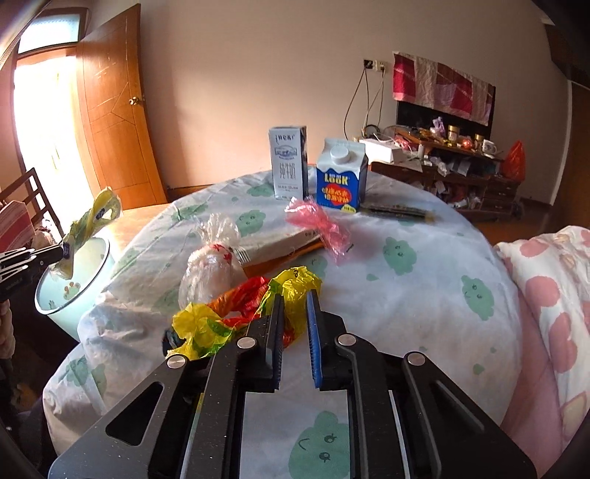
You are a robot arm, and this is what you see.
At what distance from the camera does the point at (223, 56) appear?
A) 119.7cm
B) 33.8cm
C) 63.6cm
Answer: A
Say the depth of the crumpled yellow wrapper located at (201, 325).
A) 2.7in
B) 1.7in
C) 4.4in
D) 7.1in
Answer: C
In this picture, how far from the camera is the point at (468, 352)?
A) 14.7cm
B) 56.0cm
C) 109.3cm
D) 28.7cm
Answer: A
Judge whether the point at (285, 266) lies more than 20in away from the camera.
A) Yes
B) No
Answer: B
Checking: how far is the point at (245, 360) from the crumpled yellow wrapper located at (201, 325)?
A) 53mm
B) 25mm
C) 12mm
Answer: A
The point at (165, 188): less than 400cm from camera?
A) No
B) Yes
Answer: B
